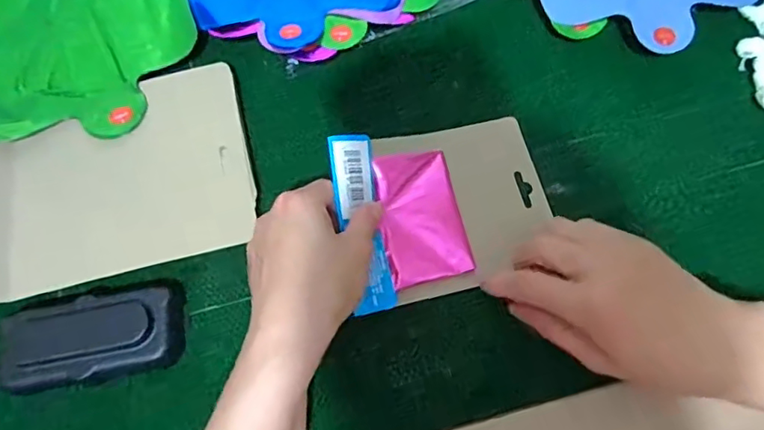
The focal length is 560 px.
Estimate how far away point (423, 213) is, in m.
0.364
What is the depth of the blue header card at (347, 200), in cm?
35.4
